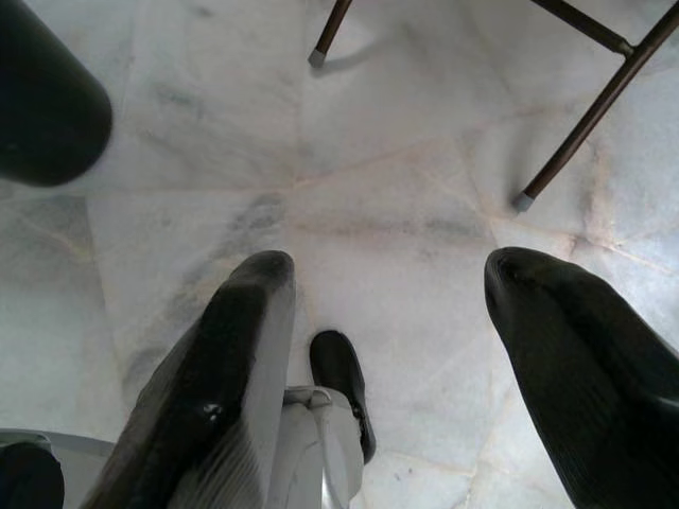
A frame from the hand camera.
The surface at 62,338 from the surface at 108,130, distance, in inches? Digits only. 14.4
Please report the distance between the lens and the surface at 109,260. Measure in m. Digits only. 0.727
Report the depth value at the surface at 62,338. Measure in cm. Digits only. 71.6
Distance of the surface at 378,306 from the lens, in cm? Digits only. 67.3
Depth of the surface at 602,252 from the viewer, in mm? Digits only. 667
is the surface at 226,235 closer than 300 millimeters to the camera no
